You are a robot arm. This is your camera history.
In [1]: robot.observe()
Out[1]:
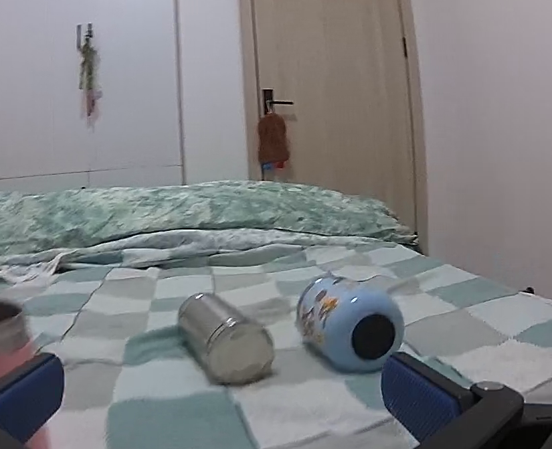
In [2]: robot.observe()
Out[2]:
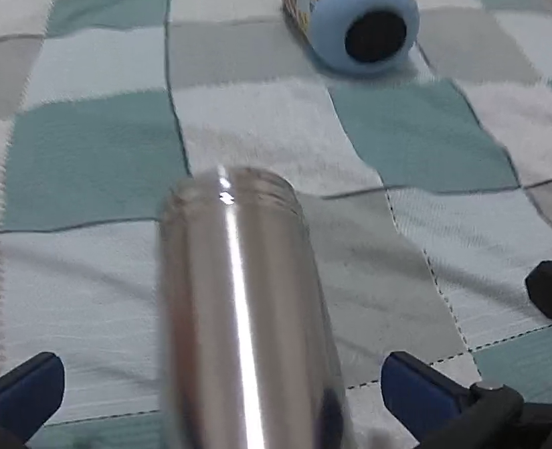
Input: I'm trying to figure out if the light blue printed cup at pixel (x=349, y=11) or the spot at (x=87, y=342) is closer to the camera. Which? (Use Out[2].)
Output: The spot at (x=87, y=342)
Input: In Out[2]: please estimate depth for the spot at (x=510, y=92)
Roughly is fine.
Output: 0.3m
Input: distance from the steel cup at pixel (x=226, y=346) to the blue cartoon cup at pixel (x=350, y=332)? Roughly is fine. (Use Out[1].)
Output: 0.1m
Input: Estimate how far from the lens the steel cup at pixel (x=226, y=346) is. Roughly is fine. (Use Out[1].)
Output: 0.4m
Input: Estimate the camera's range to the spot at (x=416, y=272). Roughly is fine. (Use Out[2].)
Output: 0.2m
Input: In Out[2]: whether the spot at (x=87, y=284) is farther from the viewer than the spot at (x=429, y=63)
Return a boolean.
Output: False
